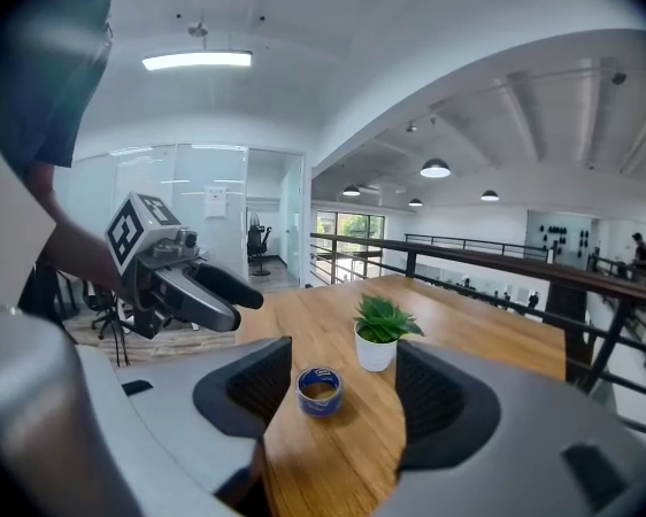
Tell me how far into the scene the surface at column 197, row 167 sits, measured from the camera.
~2.151 m
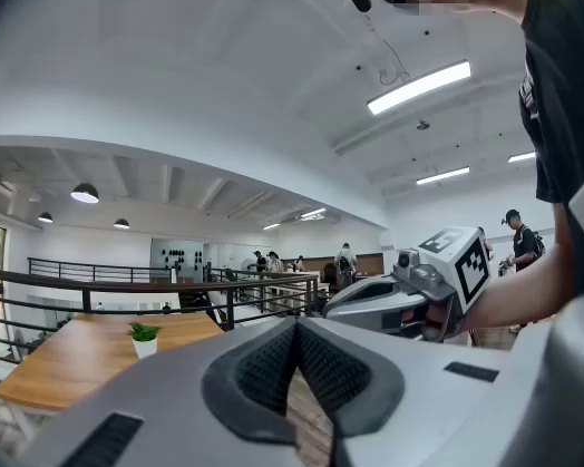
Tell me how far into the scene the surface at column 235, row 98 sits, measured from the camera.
~1.861 m
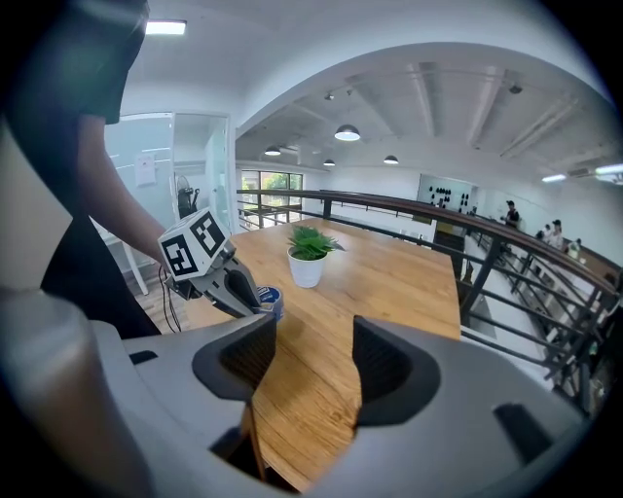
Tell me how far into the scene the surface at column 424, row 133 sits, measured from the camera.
~3.553 m
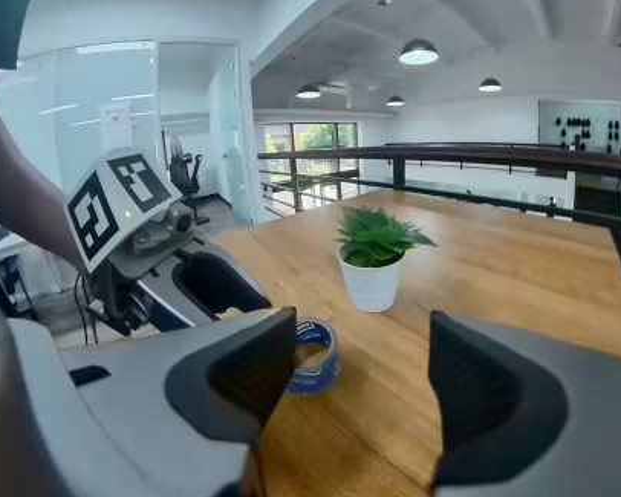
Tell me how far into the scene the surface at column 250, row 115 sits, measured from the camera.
~2.509 m
